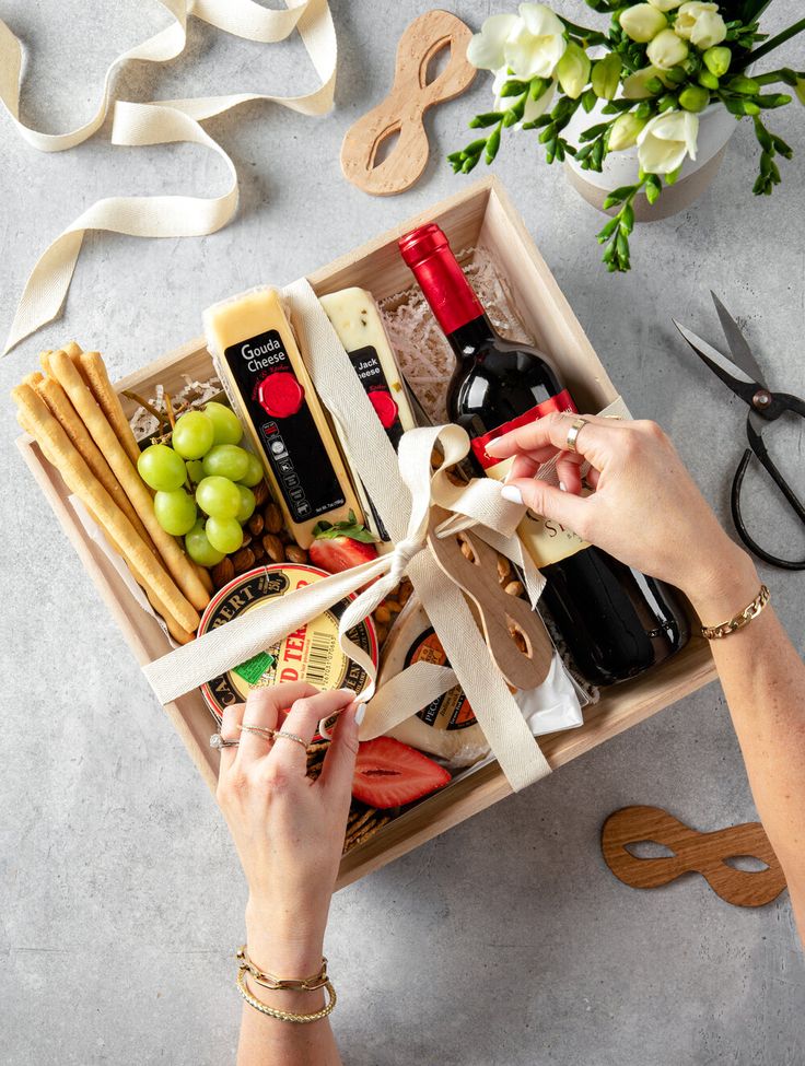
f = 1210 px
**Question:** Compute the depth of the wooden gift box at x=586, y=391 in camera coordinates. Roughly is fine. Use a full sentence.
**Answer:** The camera depth at the wooden gift box at x=586, y=391 is 74 cm.

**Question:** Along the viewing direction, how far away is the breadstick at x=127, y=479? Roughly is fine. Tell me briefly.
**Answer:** The breadstick at x=127, y=479 sits 73 cm from the camera.

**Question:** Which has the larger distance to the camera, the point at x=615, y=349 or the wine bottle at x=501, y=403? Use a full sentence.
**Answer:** Measured from the camera, the farther of the point at x=615, y=349 and the wine bottle at x=501, y=403 is the point at x=615, y=349.

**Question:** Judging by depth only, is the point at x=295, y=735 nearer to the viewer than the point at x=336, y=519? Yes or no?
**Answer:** Yes

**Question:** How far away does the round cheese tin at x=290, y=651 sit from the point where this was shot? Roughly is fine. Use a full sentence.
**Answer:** The z-distance from the camera to the round cheese tin at x=290, y=651 is 73 cm.

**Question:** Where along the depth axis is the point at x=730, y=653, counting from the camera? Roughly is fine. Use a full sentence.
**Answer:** The image puts the point at x=730, y=653 at a depth of 67 cm.

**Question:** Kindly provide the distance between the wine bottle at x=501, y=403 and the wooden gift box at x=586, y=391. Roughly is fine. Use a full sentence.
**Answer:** Measured point to point, the wine bottle at x=501, y=403 and the wooden gift box at x=586, y=391 are 6 cm apart.

